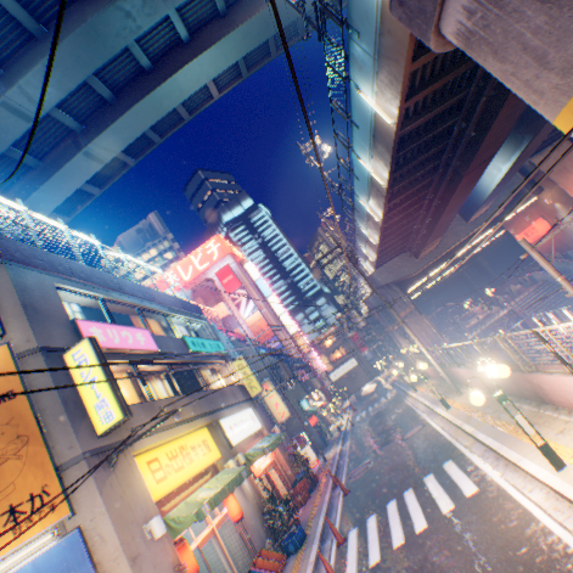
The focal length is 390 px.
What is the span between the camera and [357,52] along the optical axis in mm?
11918

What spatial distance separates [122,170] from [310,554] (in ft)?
86.7

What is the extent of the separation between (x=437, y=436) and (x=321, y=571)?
23.2 feet

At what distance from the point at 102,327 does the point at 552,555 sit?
41.7 ft

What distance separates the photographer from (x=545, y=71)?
601 cm

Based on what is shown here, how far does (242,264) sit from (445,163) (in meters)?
48.2

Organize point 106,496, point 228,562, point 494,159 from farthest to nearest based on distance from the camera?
1. point 494,159
2. point 228,562
3. point 106,496

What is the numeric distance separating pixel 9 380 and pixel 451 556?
10.5m

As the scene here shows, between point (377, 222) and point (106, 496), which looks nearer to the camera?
point (106, 496)

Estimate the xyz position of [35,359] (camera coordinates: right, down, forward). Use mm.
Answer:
(-6499, 1829, 10039)

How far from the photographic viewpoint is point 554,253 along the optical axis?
130 ft

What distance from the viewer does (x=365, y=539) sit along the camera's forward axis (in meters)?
12.2

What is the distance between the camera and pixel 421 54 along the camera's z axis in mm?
10665

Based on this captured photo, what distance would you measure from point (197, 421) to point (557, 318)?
3039cm

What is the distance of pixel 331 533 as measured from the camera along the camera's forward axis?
47.8 ft

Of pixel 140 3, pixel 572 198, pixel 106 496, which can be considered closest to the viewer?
pixel 106 496

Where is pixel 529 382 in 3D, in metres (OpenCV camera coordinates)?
(6.79, 2.60, 11.53)

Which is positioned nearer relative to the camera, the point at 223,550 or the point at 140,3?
the point at 223,550

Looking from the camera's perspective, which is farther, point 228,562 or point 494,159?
point 494,159

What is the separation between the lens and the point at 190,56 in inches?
867

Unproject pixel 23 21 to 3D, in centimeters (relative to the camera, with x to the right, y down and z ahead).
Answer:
(-1218, -1231, 1639)

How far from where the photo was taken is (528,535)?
7.58 meters

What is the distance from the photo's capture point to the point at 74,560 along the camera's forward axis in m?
8.33
